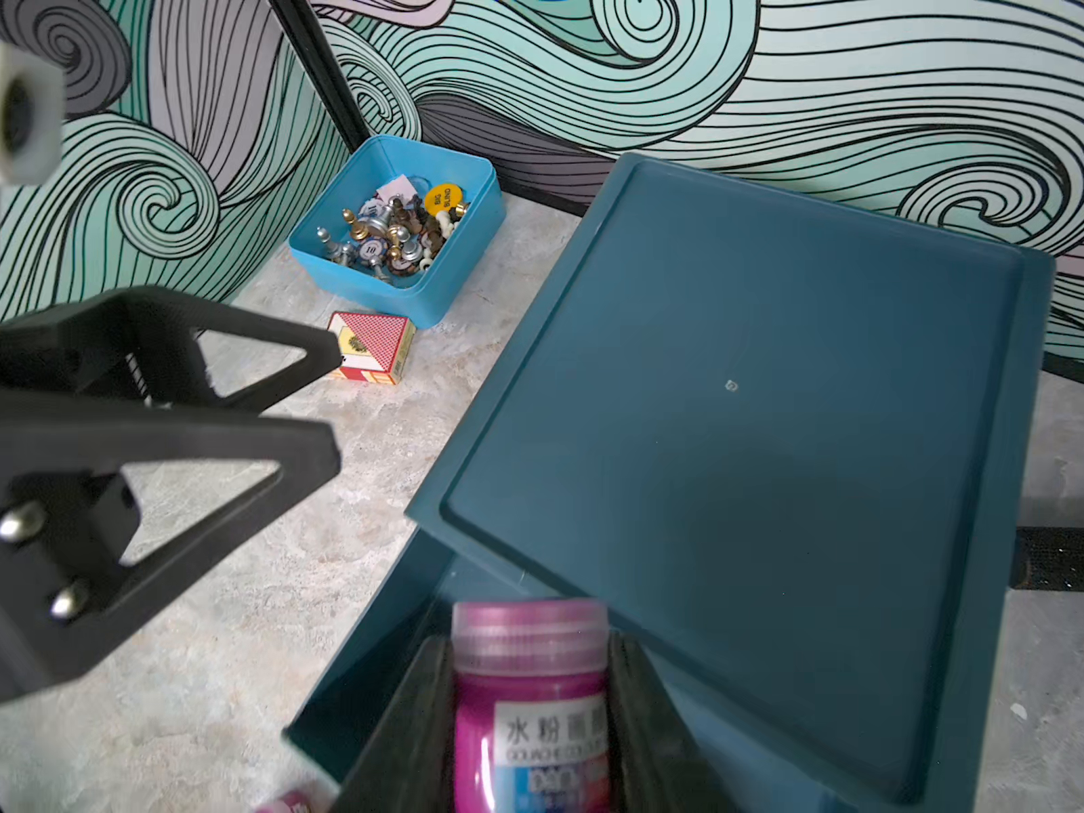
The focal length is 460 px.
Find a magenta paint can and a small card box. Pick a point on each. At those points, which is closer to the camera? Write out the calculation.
Magenta paint can: pixel (528, 695), depth ≈ 7.5 cm
Small card box: pixel (372, 348), depth ≈ 47.3 cm
Compare the depths: 7.5 < 47.3
Closer to the camera: magenta paint can
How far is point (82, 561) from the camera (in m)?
0.109
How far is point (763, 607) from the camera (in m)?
0.150
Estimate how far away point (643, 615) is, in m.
0.154
